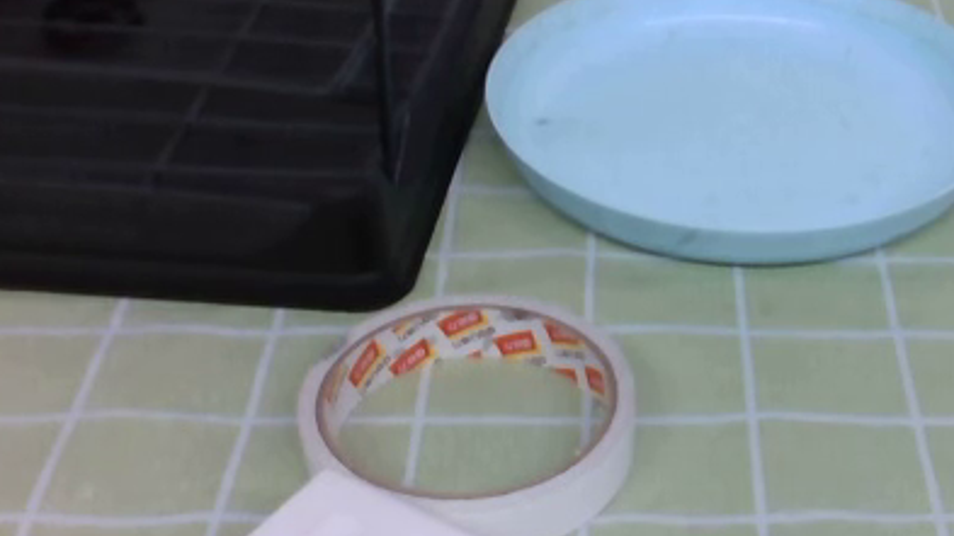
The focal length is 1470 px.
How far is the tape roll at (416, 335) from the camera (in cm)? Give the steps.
Actual span ≈ 9.5 cm
Edges: (340, 351), (628, 469)
Span in pixels = √((628 − 340)² + (469 − 351)²) = 311 px
Distance = focal length × actual span / span in pixels = 1470 × 9.5 / 311 = 44.9 cm
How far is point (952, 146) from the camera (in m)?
0.559
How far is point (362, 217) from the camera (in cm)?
46.2
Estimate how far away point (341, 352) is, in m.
0.434
